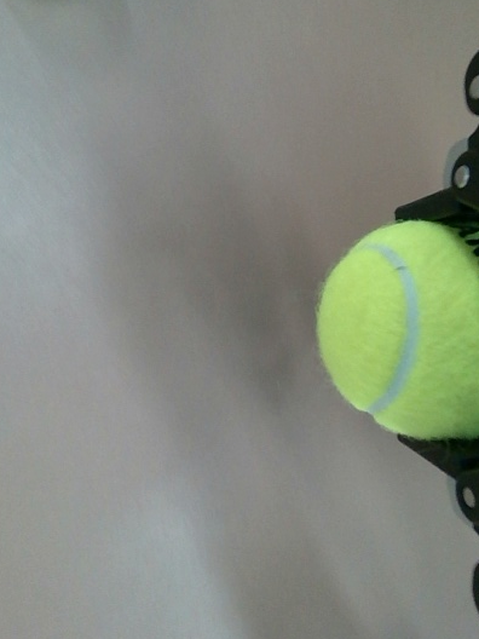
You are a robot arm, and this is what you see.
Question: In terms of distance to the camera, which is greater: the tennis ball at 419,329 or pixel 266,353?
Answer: pixel 266,353

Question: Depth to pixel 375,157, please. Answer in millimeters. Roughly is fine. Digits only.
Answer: 361

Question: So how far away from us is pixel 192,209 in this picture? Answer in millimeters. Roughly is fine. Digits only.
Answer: 319

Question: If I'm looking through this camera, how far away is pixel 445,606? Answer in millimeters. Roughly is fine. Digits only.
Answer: 464

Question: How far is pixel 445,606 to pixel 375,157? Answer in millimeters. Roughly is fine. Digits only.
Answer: 429

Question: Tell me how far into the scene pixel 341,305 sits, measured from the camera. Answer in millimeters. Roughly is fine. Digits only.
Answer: 133

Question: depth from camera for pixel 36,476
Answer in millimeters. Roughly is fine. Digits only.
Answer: 314

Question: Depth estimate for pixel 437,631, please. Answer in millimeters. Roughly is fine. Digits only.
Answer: 465

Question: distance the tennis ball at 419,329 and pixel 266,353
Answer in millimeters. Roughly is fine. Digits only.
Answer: 244

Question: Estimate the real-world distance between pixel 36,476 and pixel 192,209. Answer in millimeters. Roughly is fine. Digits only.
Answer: 205

